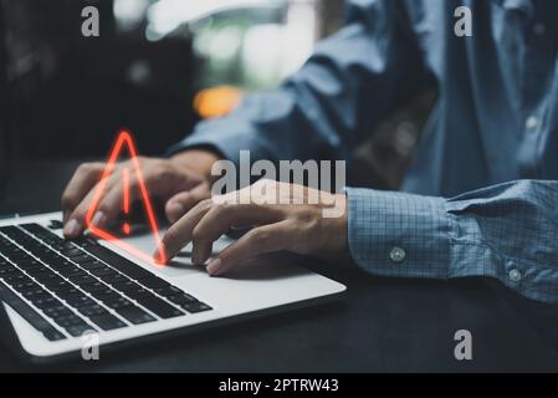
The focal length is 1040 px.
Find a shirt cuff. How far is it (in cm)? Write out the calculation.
Pixel: (399, 234)
Edges: (349, 212), (450, 256)
Apparent size = √((450 - 349)² + (256 - 212)²) = 110 px
Physical size ≈ 7.5 cm
Distance = focal length × physical size / apparent size = 1040 × 7.5 / 110 = 70.9 cm
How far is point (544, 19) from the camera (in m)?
0.876
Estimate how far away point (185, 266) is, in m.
0.679
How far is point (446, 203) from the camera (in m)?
0.731
